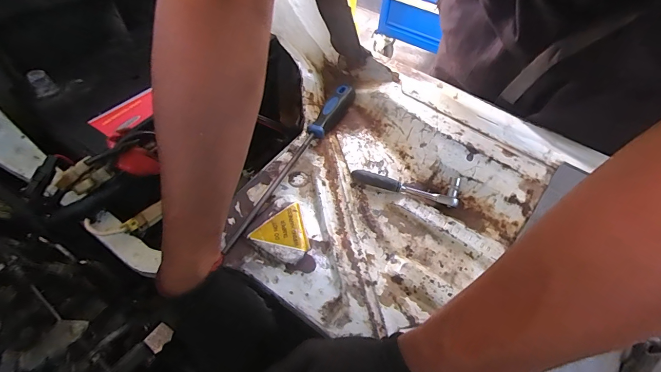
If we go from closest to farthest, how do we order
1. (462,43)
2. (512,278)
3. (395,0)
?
(512,278) → (462,43) → (395,0)

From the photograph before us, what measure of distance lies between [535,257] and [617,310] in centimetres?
3.8

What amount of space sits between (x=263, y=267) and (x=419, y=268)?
16.3 cm

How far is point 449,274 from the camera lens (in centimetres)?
36.0

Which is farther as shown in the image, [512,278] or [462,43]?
[462,43]

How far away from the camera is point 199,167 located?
0.824ft

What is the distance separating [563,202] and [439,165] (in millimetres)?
248

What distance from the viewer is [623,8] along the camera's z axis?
1.047 ft

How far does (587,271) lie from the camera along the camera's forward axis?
0.151 m

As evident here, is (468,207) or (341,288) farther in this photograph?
(468,207)

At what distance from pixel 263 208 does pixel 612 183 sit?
0.312 metres

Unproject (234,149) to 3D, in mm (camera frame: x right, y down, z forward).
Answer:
(-79, -30, 276)

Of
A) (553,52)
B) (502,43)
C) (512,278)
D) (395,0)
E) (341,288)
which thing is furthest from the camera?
(395,0)

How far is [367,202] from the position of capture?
409 mm

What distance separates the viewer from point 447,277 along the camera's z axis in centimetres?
35.8

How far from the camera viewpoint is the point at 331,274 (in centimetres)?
33.5

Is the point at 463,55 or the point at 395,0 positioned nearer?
the point at 463,55

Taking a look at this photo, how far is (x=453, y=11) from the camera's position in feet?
1.632

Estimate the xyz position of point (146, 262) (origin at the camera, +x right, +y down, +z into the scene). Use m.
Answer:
(-0.182, 0.076, 0.332)

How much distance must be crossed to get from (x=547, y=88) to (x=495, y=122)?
2.83 inches

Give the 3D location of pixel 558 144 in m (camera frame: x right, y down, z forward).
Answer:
(0.307, -0.056, 0.451)

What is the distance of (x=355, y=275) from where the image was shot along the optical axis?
33.8 cm

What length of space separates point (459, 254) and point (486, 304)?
0.189 m
